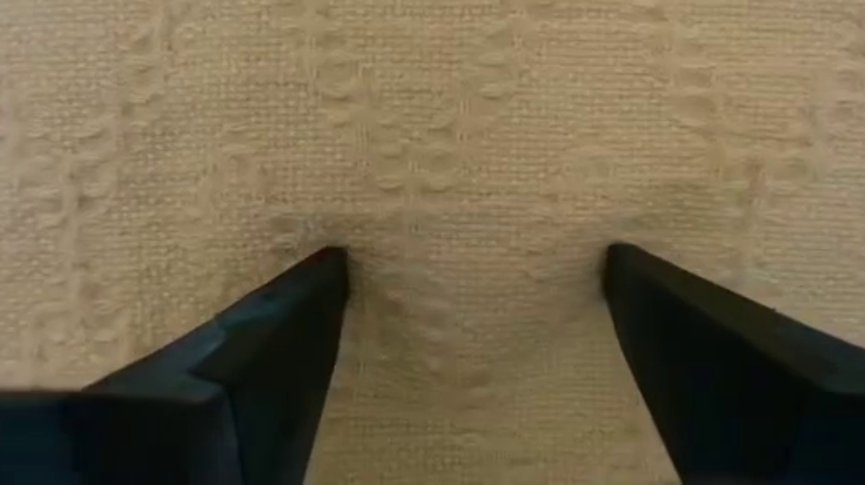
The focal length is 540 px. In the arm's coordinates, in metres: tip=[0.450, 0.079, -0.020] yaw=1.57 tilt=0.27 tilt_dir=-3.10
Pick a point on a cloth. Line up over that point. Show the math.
Cloth: at (474, 273)
Spot straight below the gripper: (478, 280)
Offset right in the image: about -0.001 m
Offset up in the image: about 0.003 m
Image right, in the arm's axes = (cos(yaw), sin(yaw)) = (cos(1.57), sin(1.57)) = (0.001, 1.000)
Image up, in the arm's axes = (-sin(yaw), cos(yaw)) = (-1.000, 0.001)
Move = offset right * image right + offset up * image up = -0.001 * (0.001, 1.000) + 0.003 * (-1.000, 0.001) = (-0.003, -0.001) m
Goal = tip + move = (0.450, 0.079) + (-0.003, -0.001) = (0.447, 0.078) m
Distance to move = sqrt((-0.003)^2 + (-0.001)^2) = 0.003 m
Lined up before moving (within 0.02 m)? 0.003 < 0.02, so yes
